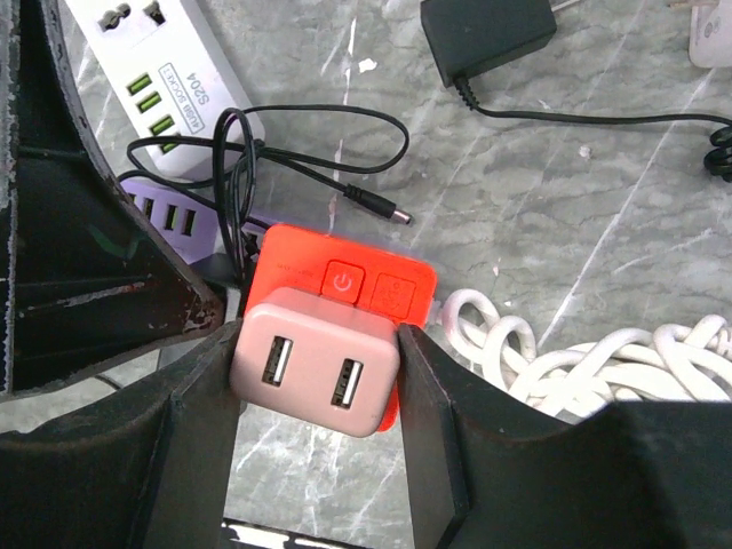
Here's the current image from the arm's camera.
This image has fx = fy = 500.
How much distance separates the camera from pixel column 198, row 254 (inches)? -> That's 9.1 in.
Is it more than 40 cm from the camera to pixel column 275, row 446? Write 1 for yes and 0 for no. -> 0
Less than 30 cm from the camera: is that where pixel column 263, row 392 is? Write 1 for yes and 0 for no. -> 1
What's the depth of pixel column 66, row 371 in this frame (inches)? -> Estimated at 5.3 in.
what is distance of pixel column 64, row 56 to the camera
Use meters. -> Approximately 0.108 m.
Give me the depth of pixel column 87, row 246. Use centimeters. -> Depth: 13.3 cm.
